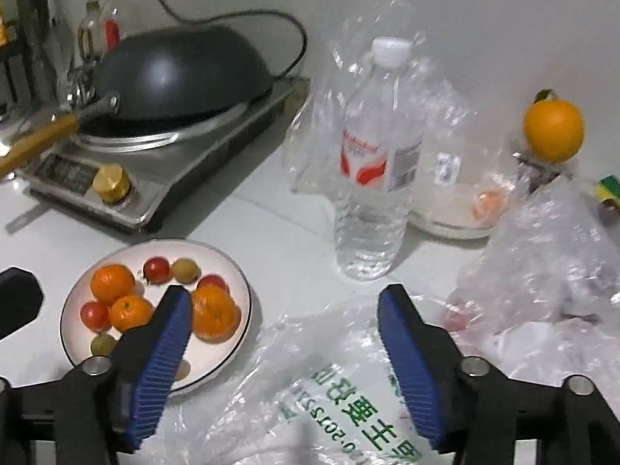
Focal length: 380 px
* **the white plate at (205, 359) depth from viewpoint:** 0.288 meters.
* **the bottle at (384, 130) breadth:** 0.066 meters.
* **measured distance the white plate at (205, 359) to the bottle at (384, 130):** 0.235 meters.
